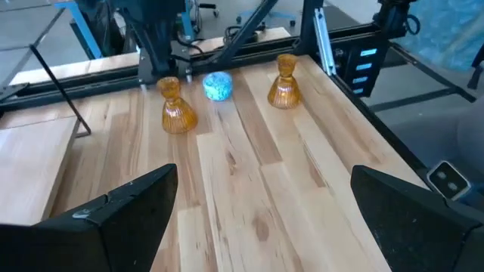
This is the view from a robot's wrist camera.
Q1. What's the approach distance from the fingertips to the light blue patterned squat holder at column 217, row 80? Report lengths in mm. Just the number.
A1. 422

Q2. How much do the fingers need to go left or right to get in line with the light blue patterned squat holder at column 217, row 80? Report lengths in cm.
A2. left: 6.6

